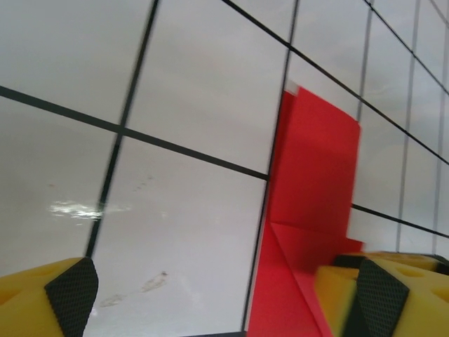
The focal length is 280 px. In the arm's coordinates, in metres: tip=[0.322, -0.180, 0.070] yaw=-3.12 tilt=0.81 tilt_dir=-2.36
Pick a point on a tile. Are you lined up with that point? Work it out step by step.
Tile: at (151, 284)
Spot straight below the gripper: (155, 243)
Offset right in the image ≈ -0.002 m
Offset up in the image ≈ -0.021 m
Image right, in the arm's axes = (cos(yaw), sin(yaw)) = (cos(-3.12), sin(-3.12)) = (-1.000, -0.022)
Image up, in the arm's axes = (-sin(yaw), cos(yaw)) = (0.022, -1.000)
Move = offset right × image right + offset up × image up = -0.002 × (-1.000, -0.022) + (-0.021) × (0.022, -1.000) = (0.002, 0.021) m
New position = tip + move = (0.322, -0.180) + (0.002, 0.021) = (0.324, -0.159) m
Length of the move = √(0.002² + 0.021²) = 0.021 m
Lined up (within 0.02 m)? 0.021 ≥ 0.02, so no
